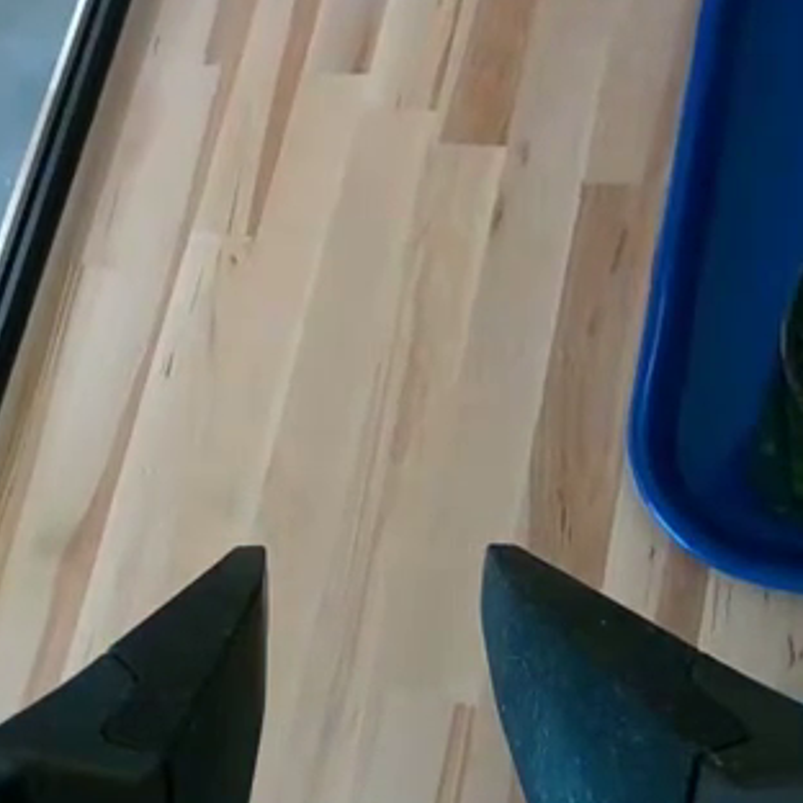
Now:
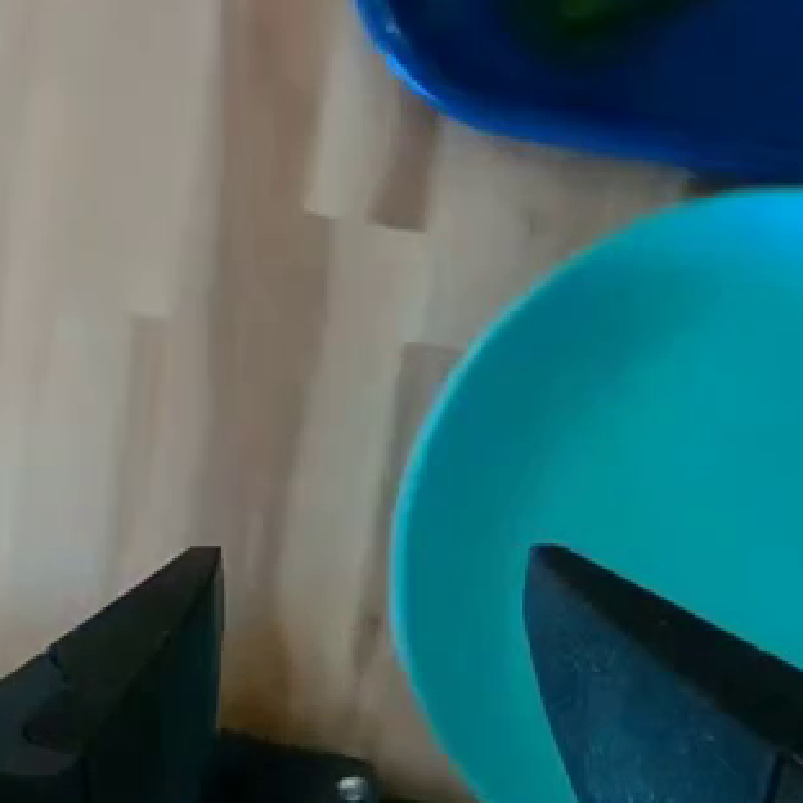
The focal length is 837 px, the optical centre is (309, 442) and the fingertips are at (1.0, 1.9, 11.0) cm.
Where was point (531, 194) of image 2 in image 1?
[791, 628]
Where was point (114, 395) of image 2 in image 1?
[432, 766]
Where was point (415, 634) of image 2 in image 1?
out of view
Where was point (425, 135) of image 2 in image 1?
[695, 575]
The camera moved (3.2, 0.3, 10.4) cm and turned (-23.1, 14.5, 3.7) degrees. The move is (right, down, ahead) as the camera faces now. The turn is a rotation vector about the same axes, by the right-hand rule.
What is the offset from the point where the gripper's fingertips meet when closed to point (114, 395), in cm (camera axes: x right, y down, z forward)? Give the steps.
In image 1: (432, 766)
Lens distortion: small
Without the rotation = (432, 766) rotated by (23.1, -14.5, -3.7) degrees = (224, 410)
Shift in x = 224 − 114 = 110 px
Pixels from centre = 224 − 309 = -85 px
Depth = (focal length × move right − pixels from centre × move ahead) / shift = (837 × 3.2 − (-85) × 10.4) / 110 = (2678.4 − (-884)) / 110 = 3562.4 / 110 = 32.4 cm
Right of the camera = (x − centre x) × depth / focal length = (114 − 309) × 32.4 / 837 = -7.5 cm
Down from the camera = (y − centre y) × depth / focal length = (395 − 442) × 32.4 / 837 = -1.8 cm
From the fingertips = (right, down, depth) − fingertips = (-7.5, -1.8, 32.4) − (1.0, 1.9, 11.0) = (-8.5, -3.7, 21.4) cm
Is that point where the fingertips would close? no
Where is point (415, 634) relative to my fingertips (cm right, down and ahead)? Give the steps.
In image 1: out of view, so can't triangulate
Depth by eye ≈ 29.6 cm
Right of the camera = (x − centre x) × depth / focal length = (415 − 309) × 29.6 / 837 = 3.7 cm
Down from the camera = (y − centre y) × depth / focal length = (634 − 442) × 29.6 / 837 = 6.8 cm
From the fingertips = (right, down, depth) − fingertips = (3.7, 6.8, 29.6) − (1.0, 1.9, 11.0) = (2.7, 4.9, 18.6) cm
Is that point where the fingertips would close? no
